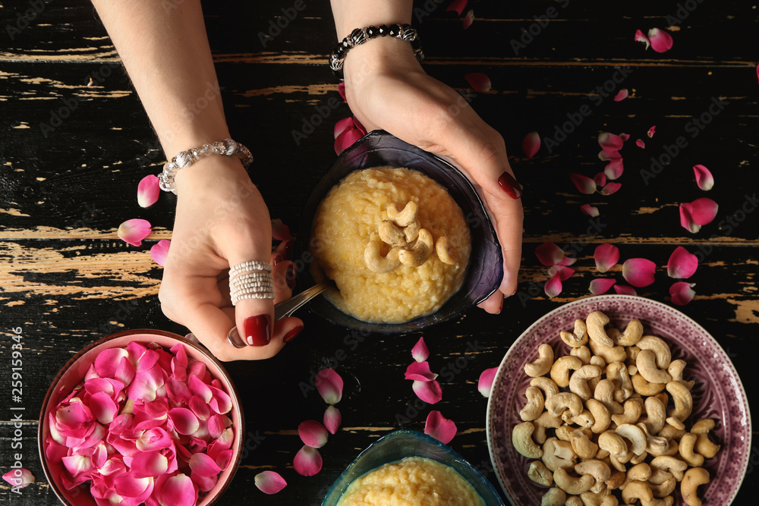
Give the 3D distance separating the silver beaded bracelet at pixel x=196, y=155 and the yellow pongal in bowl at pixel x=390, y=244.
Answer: 14.4 cm
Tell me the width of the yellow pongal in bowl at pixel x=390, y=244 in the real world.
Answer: 11.0 cm
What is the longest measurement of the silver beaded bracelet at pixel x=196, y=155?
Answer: 6.2 cm
